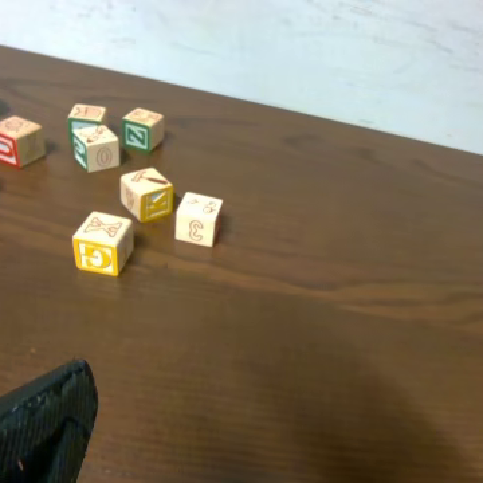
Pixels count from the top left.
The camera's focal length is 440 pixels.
The squared-up cube at (102, 240) width in m? Leave out the unit. Answer: 0.040
